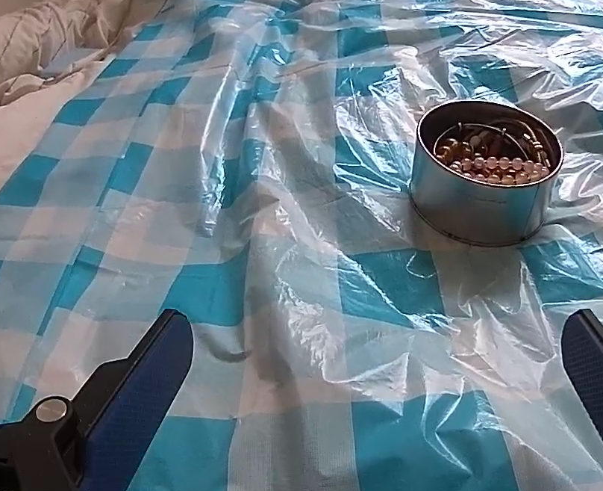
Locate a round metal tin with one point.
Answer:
[486, 177]

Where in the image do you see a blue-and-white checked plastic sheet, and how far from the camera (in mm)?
[303, 446], 172 mm

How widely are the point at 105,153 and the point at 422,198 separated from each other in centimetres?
25.3

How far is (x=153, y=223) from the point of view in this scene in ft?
1.035

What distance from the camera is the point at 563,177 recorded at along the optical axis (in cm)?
29.8

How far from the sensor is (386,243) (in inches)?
10.77

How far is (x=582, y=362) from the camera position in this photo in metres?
0.093

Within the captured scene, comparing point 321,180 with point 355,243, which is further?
point 321,180

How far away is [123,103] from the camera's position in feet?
1.344

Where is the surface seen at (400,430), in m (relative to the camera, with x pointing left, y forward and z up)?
(-0.036, 0.168, -0.074)

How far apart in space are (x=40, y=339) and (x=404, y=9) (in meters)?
0.545

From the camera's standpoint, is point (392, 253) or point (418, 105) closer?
point (392, 253)

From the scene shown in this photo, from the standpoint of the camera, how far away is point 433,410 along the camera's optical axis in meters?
0.172

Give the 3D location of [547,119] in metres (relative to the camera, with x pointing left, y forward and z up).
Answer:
(-0.207, 0.339, 0.104)

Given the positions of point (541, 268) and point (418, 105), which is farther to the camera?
point (418, 105)

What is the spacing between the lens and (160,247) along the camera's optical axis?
30.2 cm

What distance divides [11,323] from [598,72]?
1.680 ft

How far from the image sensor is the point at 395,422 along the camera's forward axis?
171 mm

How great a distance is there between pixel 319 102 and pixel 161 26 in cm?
34.4
